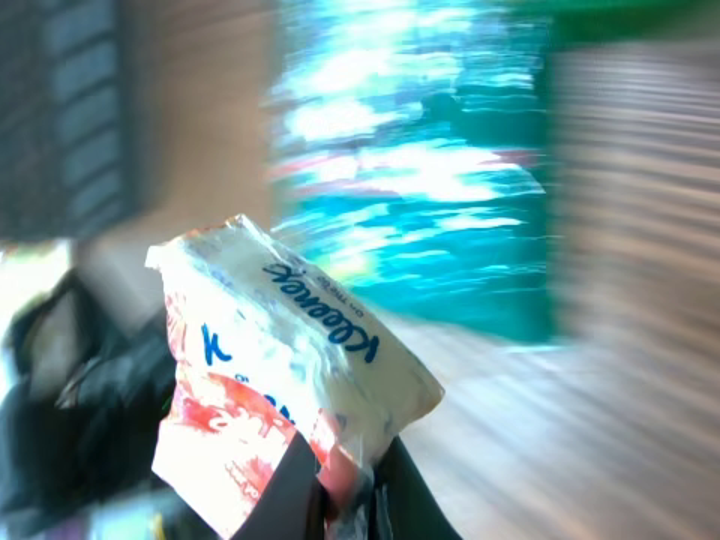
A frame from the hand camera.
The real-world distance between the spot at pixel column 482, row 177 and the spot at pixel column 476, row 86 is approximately 3 cm.
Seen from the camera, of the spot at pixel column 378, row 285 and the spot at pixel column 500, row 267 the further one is the spot at pixel column 378, row 285.
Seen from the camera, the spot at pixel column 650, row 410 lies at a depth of 14 cm.
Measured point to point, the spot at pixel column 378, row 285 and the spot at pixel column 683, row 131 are 11 cm apart.
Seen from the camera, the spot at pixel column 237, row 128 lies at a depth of 30 cm.
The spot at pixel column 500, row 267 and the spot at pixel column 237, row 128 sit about 21 cm from each other.
